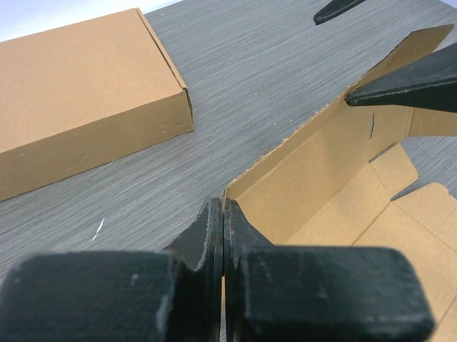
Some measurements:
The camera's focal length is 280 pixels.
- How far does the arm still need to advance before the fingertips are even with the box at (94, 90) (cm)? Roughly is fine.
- The box at (94, 90): 18 cm.
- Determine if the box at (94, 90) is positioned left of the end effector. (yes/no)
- Yes.
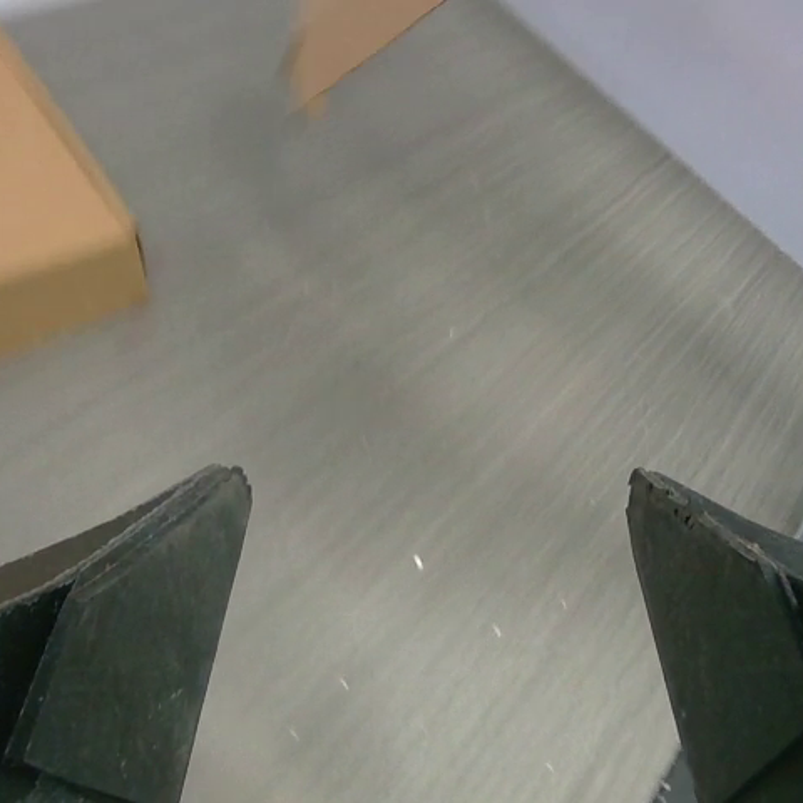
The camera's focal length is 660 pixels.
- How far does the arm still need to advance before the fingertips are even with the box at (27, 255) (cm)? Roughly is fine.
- The box at (27, 255): 20 cm.
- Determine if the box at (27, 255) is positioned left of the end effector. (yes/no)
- Yes.
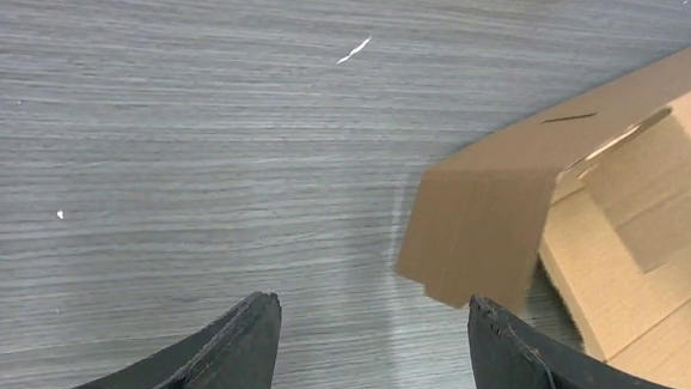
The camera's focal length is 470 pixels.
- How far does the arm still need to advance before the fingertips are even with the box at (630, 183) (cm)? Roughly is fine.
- The box at (630, 183): 6 cm.
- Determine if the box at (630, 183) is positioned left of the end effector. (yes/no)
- No.
